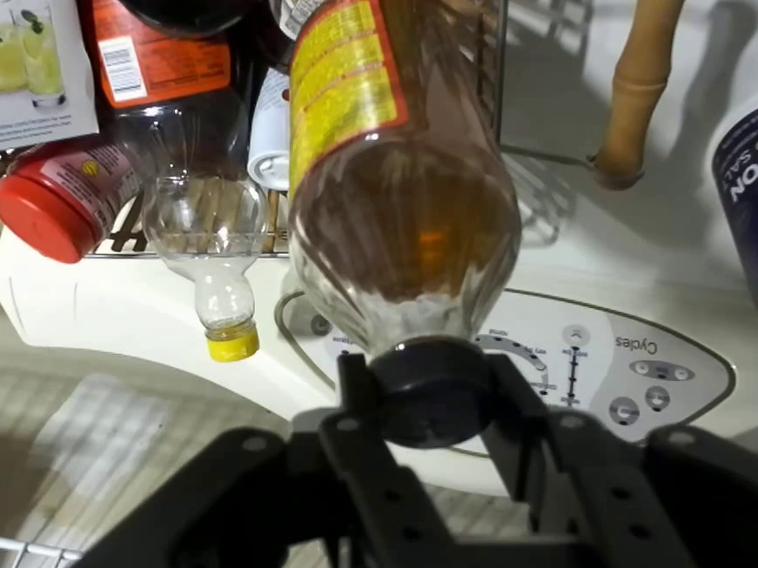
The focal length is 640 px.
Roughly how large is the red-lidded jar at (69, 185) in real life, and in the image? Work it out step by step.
Real size: about 8.4 cm
Edge pixels: (27, 243), (105, 139)
Size in pixels = sqrt((105 - 27)^2 + (243 - 139)^2) = 130 px
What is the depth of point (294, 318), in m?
0.506
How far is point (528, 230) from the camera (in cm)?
48.8
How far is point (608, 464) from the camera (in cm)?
10.6
